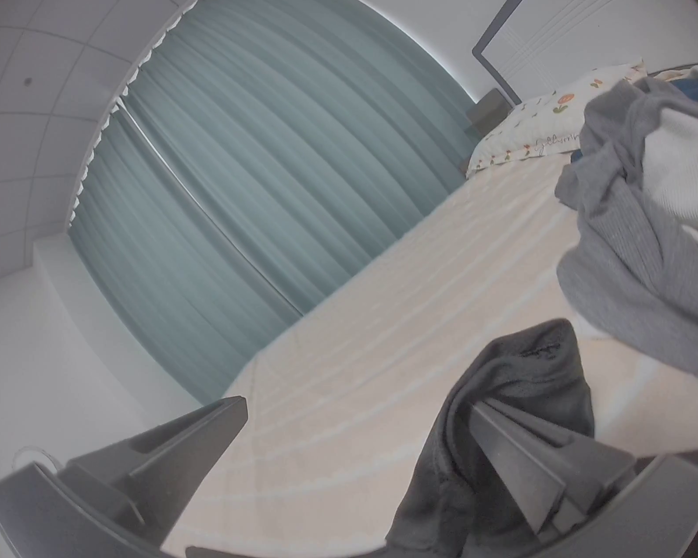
Operator: From the camera's point of view, is pixel x=187, y=152 more than 8 ft away? Answer yes or no.
Robot: No.
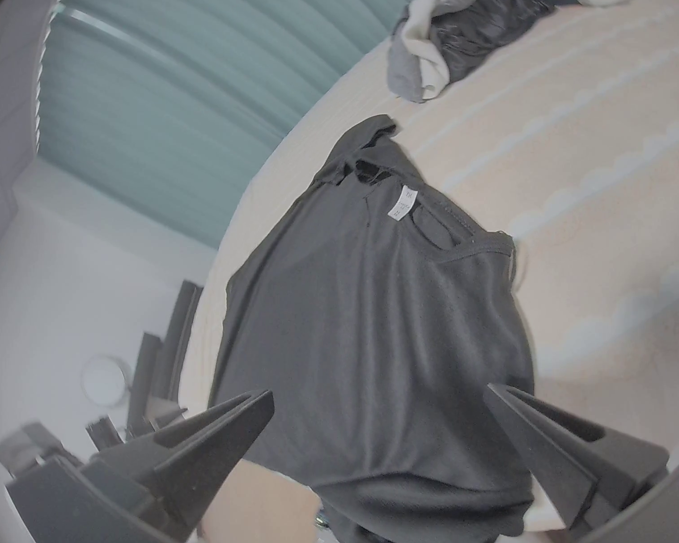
Operator: From the camera's point of view, is pixel x=321, y=348 more than 0.5 ft away? Answer yes or no.
Robot: Yes.
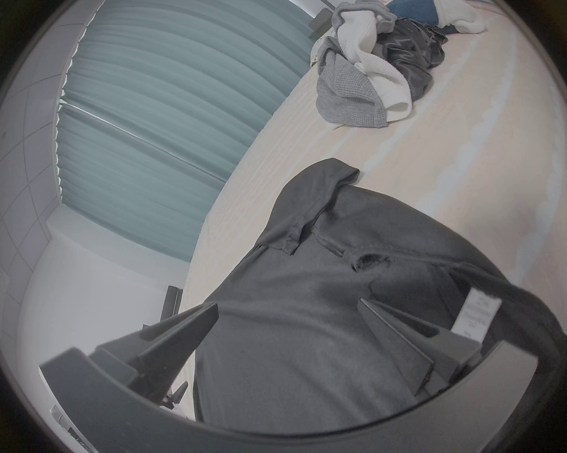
Operator: From the camera's point of view, is pixel x=196, y=143 more than 6 ft away? Answer yes or no.
Robot: No.
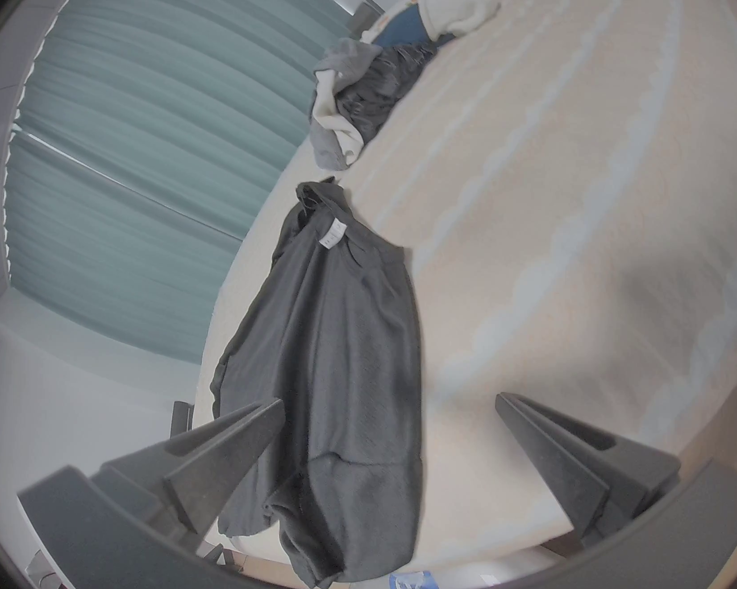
Operator: From the camera's point of view, is pixel x=296, y=470 more than 0.4 ft away? Answer yes or no.
Robot: Yes.
